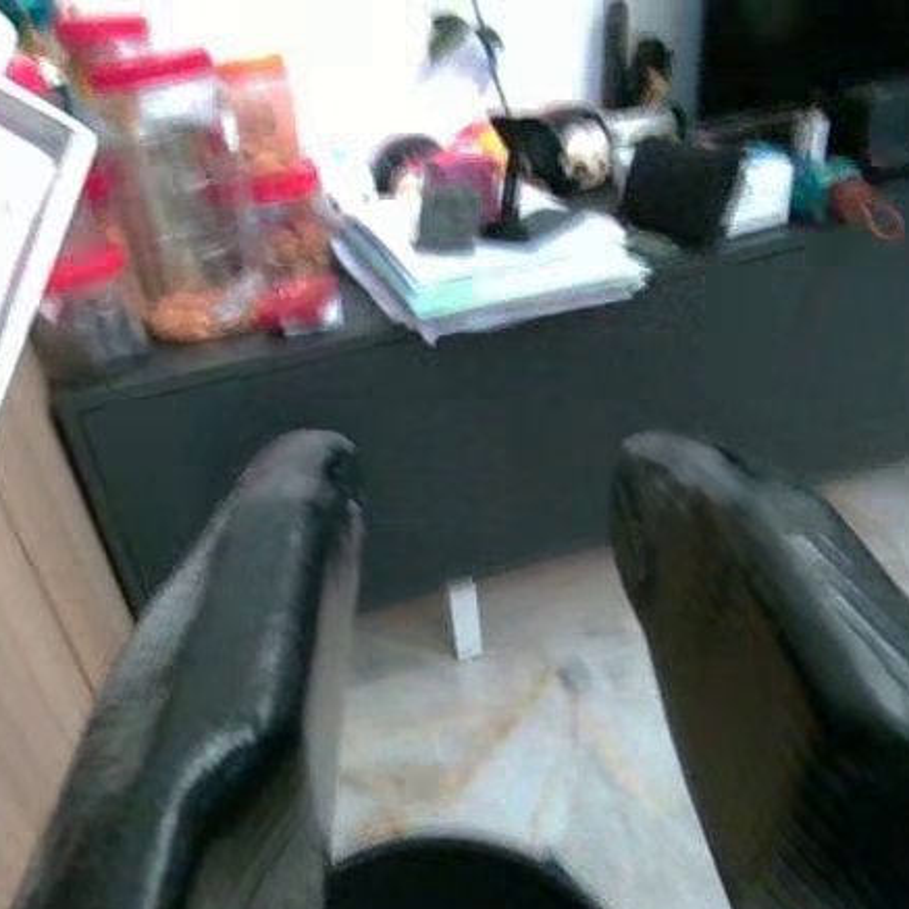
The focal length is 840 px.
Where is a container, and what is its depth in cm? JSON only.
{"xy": [186, 219], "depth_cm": 81.1}
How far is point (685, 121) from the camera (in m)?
1.043
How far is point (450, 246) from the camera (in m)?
0.775
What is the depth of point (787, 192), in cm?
84.8
